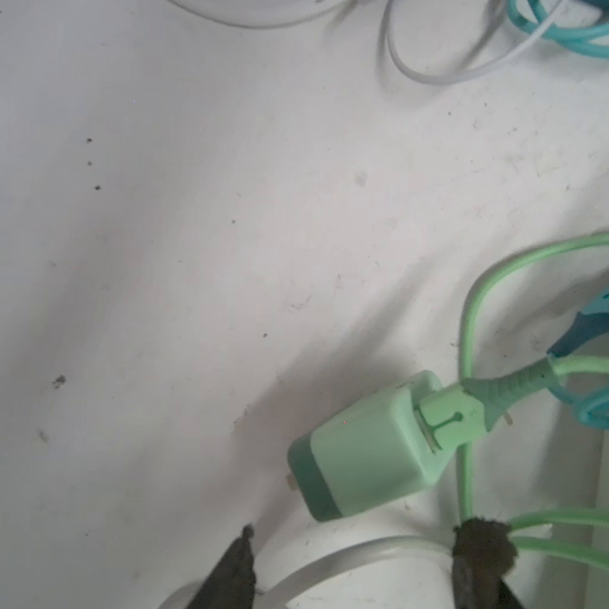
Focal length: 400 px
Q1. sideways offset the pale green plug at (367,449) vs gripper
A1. Around 0.7 cm right.

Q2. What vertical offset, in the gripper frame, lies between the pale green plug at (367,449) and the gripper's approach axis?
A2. Should be 0.7 cm up.

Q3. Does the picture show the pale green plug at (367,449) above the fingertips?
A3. Yes.

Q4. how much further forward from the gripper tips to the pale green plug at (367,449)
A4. 2.7 cm ahead.

